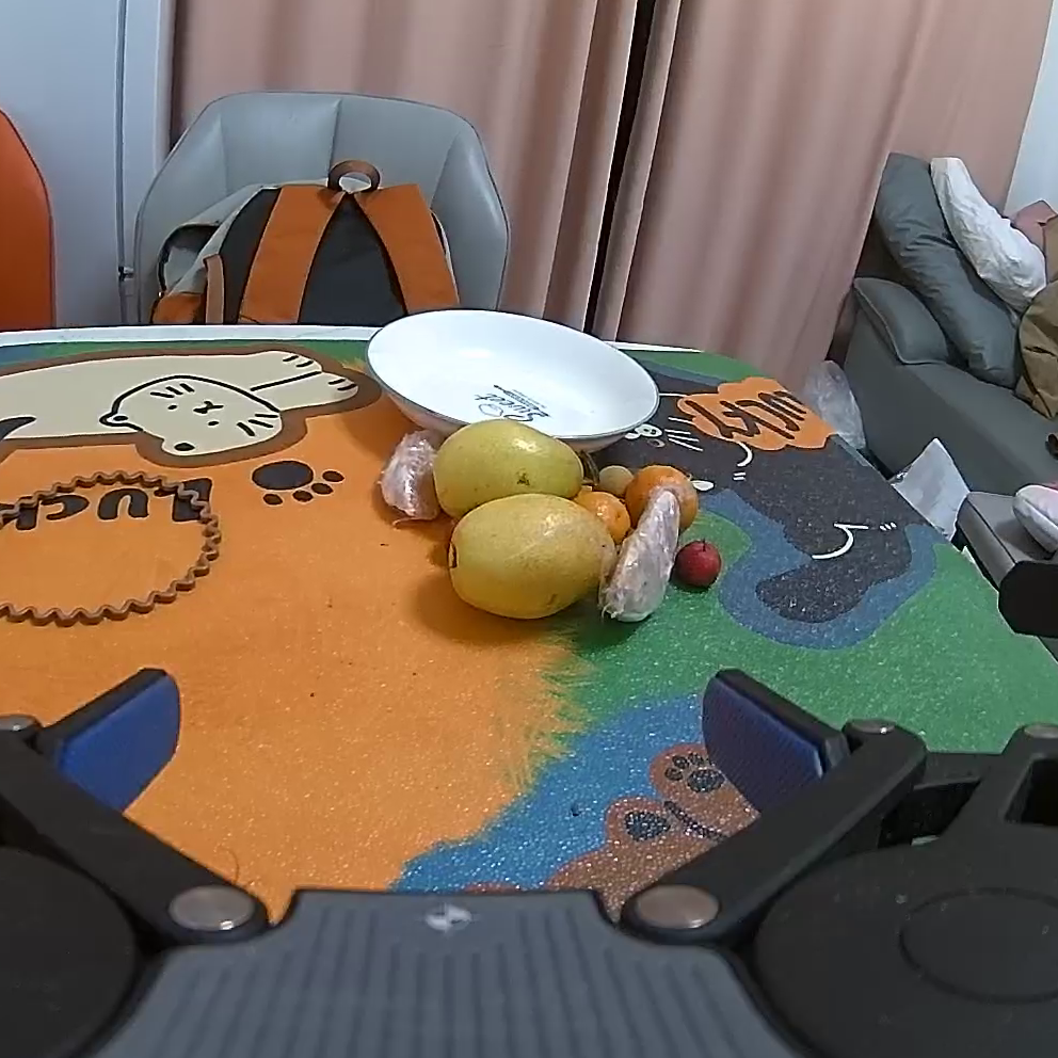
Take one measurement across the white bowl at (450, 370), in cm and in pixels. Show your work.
Real size ≈ 20.8 cm
Opposite edges: (368, 359), (658, 395)
Apparent size = √((658 − 368)² + (395 − 359)²) = 292 px
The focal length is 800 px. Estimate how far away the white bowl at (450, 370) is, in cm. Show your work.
Distance = focal length × real size / apparent size = 800 × 20.8 / 292 = 57.0 cm
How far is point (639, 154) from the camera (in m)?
1.694
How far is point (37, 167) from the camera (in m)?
1.026
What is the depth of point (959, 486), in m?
1.581
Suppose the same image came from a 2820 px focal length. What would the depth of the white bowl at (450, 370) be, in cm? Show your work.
Distance = focal length × real size / apparent size = 2820 × 20.8 / 292 = 200.9 cm
